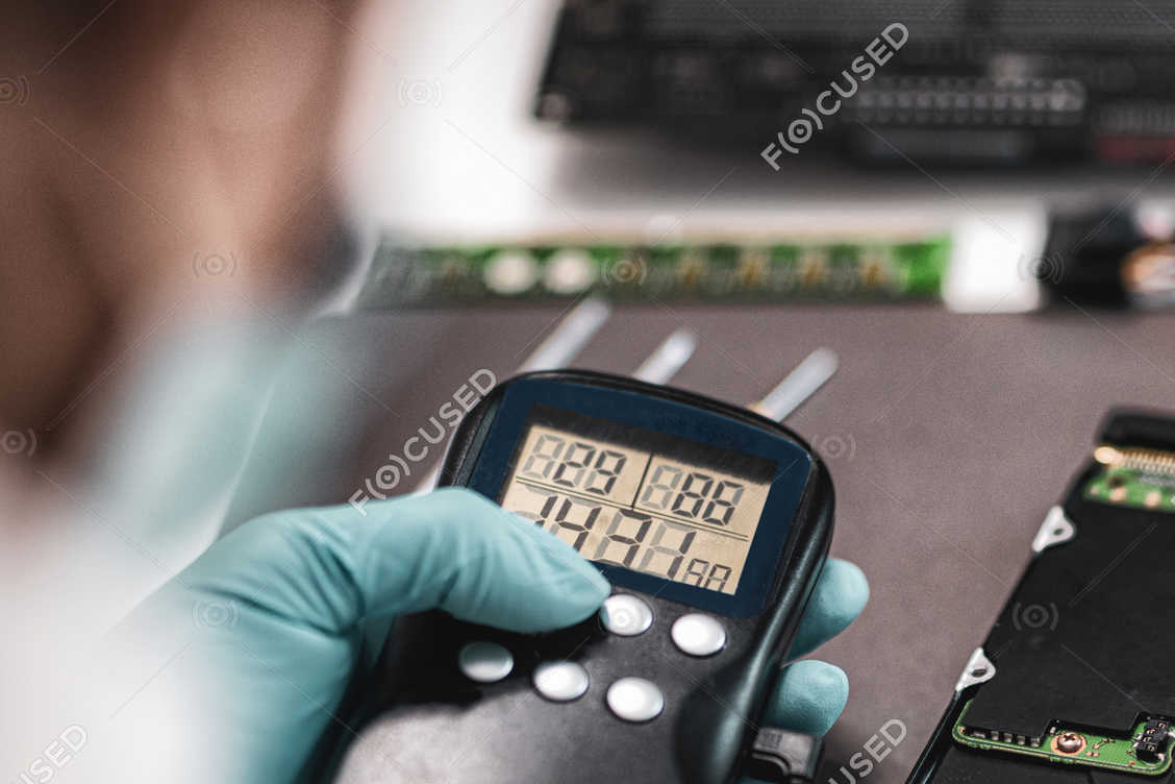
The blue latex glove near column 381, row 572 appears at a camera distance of 53.2 centimetres.
